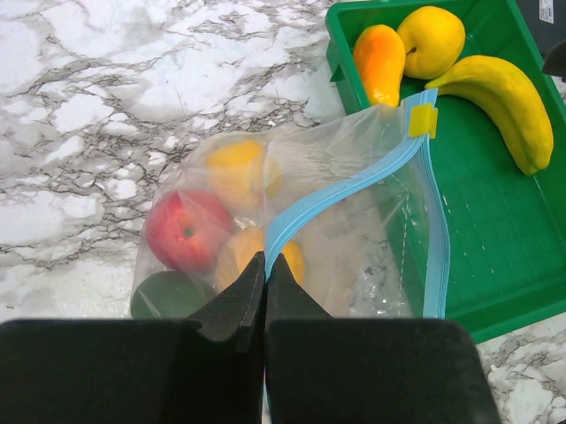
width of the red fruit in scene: 0.07m
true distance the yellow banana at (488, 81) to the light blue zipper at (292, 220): 0.37m
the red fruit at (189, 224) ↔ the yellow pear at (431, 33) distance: 0.33m
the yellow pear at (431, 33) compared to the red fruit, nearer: The red fruit
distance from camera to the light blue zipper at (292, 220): 0.13m
